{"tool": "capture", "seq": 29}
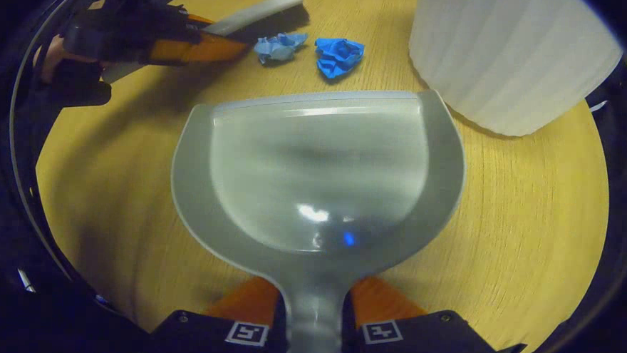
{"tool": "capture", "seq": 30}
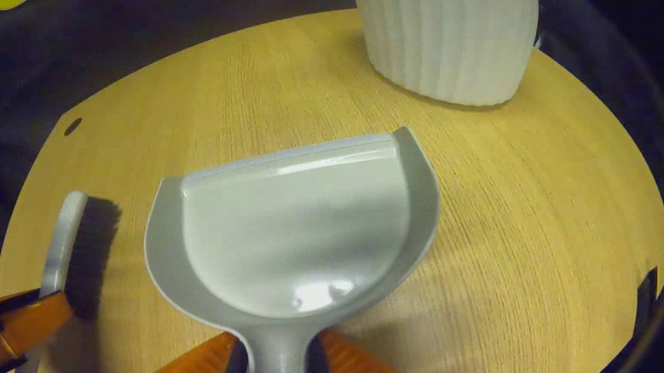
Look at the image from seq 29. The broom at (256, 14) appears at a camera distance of eighteen centimetres.
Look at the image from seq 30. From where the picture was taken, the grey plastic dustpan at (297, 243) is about eighteen centimetres away.
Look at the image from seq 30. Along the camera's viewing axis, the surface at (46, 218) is twenty-three centimetres out.
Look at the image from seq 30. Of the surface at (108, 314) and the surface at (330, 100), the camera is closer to the surface at (108, 314).
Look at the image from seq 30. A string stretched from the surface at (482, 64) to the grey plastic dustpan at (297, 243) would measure twenty-five centimetres.
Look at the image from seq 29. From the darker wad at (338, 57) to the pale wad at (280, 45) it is six centimetres.
